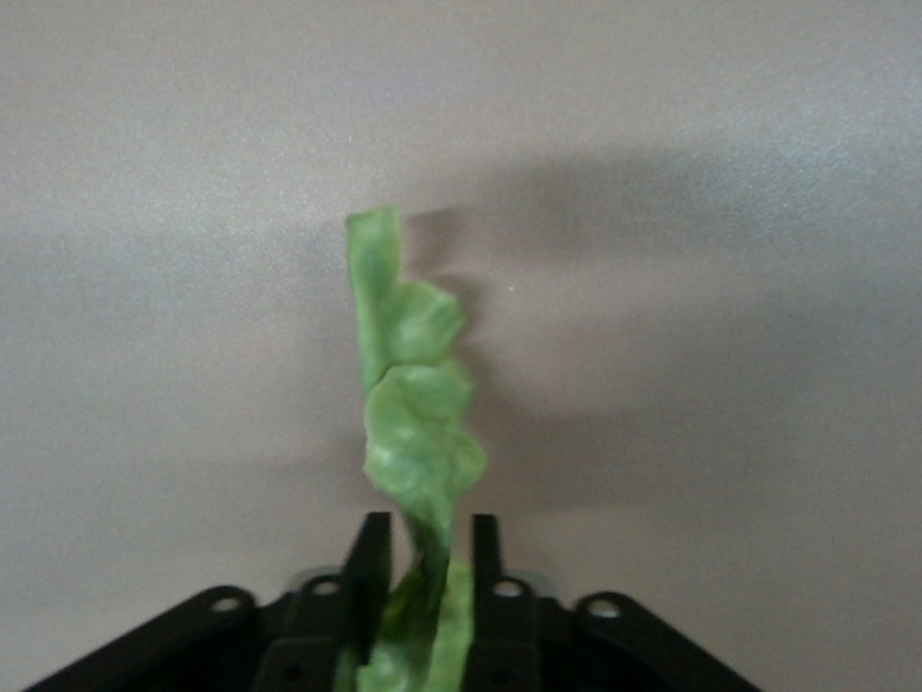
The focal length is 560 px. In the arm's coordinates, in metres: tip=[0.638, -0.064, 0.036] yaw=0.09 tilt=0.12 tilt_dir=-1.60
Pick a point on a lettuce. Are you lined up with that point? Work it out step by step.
Lettuce: at (424, 460)
Where the gripper would land: (430, 563)
Gap right in the picture ≈ 0.000 m
Gap up in the picture ≈ 0.038 m
Picture right, in the arm's axes = (cos(yaw), sin(yaw)) = (cos(0.09), sin(0.09)) = (0.996, 0.090)
Picture up, in the arm's axes = (-sin(yaw), cos(yaw)) = (-0.090, 0.996)
Move = gap right · picture right + gap up · picture up = 0.000 · (0.996, 0.090) + 0.038 · (-0.090, 0.996) = (-0.003, 0.038) m
Goal = tip + move = (0.638, -0.064) + (-0.003, 0.038) = (0.635, -0.026) m
Distance to move = √((-0.003)² + 0.038²) = 0.038 m
Lined up (within 0.02 m)? 0.038 ≥ 0.02, so no
